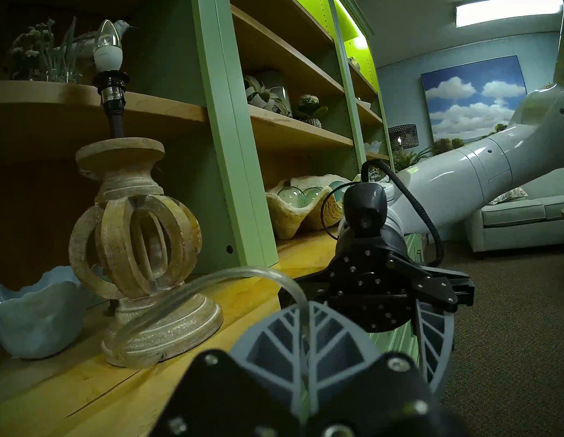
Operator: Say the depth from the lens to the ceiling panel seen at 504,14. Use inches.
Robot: It's roughly 76.6 inches from the lens.
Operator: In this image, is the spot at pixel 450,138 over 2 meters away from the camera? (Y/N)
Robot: Y
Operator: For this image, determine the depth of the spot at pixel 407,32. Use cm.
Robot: It's 256.1 centimeters away.
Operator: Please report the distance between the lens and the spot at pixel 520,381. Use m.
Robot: Looks like 0.815 meters.
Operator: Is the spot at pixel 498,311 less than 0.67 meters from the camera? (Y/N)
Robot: N
